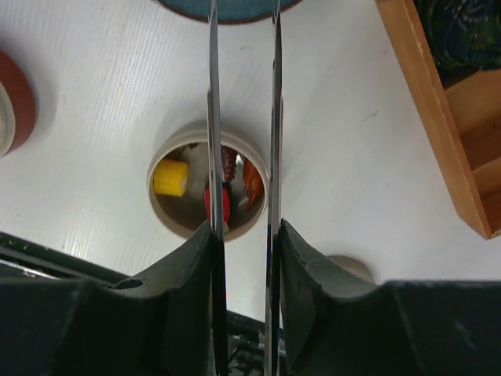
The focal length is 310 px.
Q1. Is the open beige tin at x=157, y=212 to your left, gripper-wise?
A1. Yes

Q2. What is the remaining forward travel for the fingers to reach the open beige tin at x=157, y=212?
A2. 85 millimeters

